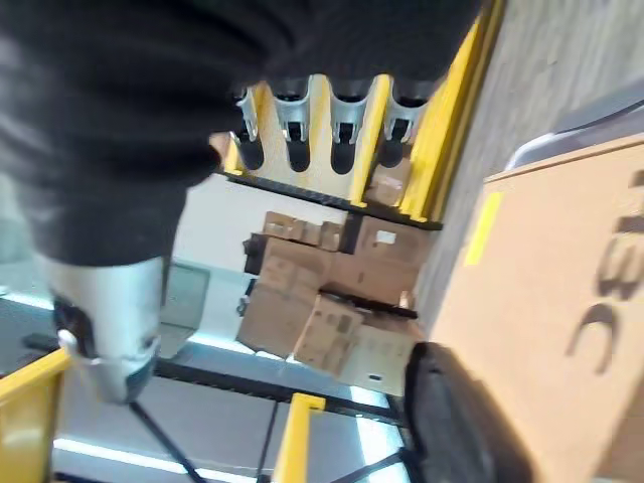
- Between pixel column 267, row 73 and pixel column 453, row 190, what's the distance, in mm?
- About 1809 mm.
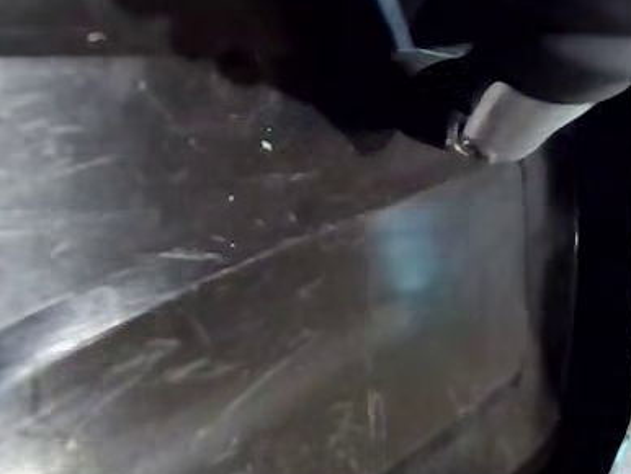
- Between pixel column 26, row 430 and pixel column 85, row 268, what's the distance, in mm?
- About 22 mm.
